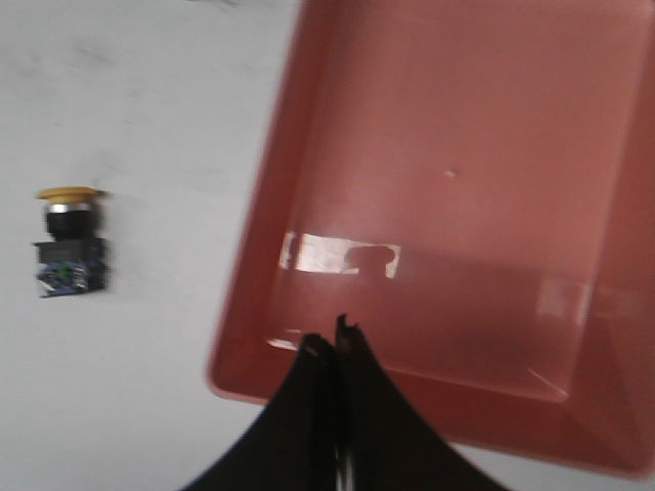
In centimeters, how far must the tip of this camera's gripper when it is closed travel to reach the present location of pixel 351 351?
1.8

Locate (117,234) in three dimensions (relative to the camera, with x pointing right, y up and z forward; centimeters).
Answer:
(-15.7, -0.1, 38.4)

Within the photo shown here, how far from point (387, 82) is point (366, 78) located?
15mm

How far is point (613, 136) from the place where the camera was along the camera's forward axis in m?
0.355

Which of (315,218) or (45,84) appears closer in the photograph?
(315,218)

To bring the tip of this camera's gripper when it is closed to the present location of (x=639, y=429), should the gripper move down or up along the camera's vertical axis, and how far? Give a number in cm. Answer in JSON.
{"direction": "down", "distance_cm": 7.3}

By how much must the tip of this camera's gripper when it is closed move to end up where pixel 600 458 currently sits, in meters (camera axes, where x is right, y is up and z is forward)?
(0.139, -0.084, 0.144)

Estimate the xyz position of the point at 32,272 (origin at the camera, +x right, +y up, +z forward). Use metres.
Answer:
(-0.223, -0.030, 0.389)

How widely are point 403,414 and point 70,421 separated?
382 mm

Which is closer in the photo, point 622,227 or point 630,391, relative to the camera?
point 630,391

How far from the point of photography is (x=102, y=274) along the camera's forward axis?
1.243 feet

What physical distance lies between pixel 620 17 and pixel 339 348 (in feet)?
1.213

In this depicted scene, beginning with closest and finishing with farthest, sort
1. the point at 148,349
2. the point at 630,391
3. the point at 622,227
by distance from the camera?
the point at 630,391 < the point at 622,227 < the point at 148,349

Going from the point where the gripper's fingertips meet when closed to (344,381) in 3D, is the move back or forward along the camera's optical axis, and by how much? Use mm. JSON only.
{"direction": "back", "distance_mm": 26}

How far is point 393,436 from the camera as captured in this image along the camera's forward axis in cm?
7.3

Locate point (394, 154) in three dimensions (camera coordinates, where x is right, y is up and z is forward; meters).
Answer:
(0.051, 0.057, 0.366)

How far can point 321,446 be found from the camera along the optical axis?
0.078 meters

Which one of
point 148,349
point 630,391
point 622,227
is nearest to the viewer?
point 630,391

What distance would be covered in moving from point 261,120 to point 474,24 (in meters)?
0.168

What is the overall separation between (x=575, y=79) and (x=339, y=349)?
336 millimetres

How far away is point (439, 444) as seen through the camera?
71 millimetres

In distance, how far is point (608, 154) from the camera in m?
0.356

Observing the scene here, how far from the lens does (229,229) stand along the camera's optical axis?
14.81 inches

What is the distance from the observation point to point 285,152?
0.997ft

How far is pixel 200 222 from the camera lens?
37.9cm

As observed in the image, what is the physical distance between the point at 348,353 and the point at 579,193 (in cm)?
31.5
